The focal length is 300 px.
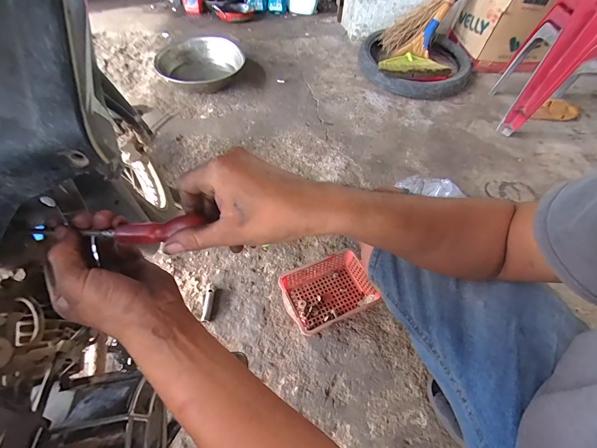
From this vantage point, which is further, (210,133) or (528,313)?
(210,133)

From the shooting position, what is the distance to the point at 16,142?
0.23m

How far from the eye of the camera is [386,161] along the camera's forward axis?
42.73 inches

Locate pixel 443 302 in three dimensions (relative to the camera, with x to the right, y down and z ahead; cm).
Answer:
(19.7, 10.6, 40.3)

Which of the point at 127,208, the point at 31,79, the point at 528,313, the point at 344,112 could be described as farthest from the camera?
the point at 344,112

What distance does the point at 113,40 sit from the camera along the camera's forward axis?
57.40 inches

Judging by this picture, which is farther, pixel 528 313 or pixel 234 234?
pixel 528 313

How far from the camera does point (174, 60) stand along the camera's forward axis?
1.25 meters

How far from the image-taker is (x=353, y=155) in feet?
3.59

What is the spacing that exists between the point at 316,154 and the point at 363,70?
53.0 cm

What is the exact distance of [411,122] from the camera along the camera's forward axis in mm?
1202

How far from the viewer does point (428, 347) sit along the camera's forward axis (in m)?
0.40

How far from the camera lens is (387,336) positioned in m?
0.73

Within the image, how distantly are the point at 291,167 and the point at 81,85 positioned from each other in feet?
2.70

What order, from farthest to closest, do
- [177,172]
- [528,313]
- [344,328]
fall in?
[177,172], [344,328], [528,313]

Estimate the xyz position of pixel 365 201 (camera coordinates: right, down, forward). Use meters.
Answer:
(0.062, -0.021, 0.275)

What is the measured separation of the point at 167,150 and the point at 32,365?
89.6cm

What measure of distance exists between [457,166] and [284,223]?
40.32 inches

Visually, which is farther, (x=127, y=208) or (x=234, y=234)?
(x=127, y=208)

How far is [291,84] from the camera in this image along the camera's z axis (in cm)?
129.9

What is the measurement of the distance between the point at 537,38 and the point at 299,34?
1.00 m

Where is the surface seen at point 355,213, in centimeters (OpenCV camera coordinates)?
(5.0, -0.9, 26.4)

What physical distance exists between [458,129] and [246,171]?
121.4 centimetres
